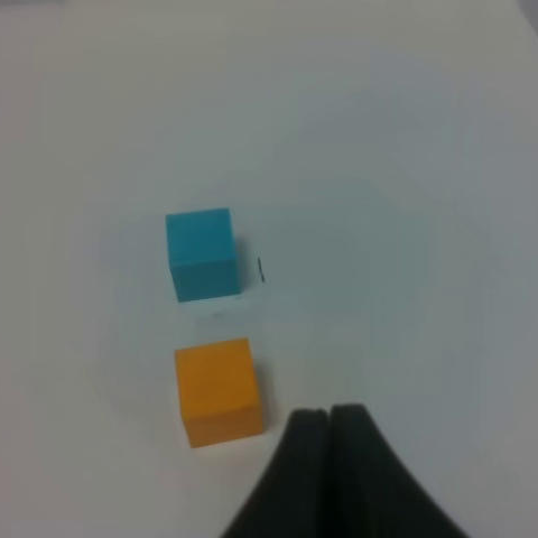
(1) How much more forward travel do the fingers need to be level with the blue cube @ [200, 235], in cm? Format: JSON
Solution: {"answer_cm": 29.0}
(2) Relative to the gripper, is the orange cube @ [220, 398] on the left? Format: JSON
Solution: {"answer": true}
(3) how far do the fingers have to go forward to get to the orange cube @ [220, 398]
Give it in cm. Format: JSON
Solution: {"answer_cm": 19.7}
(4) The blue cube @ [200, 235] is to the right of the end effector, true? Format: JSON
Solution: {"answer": false}
